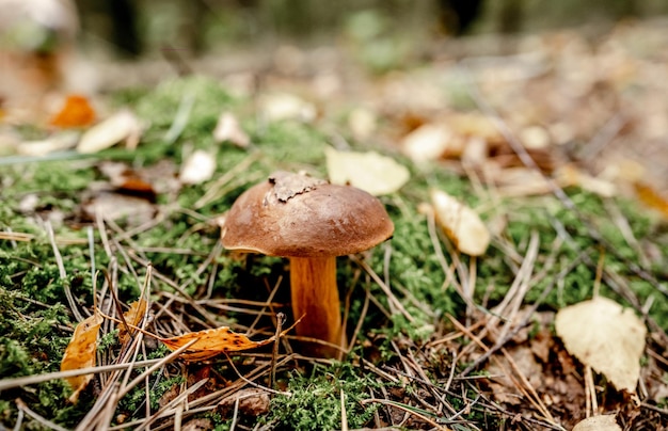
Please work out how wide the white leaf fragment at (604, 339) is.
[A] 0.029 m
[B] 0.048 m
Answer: [A] 0.029 m
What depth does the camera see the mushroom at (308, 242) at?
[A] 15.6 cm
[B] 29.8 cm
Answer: [A] 15.6 cm
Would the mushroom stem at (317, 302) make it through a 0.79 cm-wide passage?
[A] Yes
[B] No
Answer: [B] No
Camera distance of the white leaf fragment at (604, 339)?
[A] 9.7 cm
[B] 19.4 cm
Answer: [B] 19.4 cm
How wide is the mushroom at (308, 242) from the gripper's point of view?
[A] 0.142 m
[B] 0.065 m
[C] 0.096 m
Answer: [B] 0.065 m
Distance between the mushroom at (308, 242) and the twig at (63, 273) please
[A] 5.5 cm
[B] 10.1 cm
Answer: [B] 10.1 cm
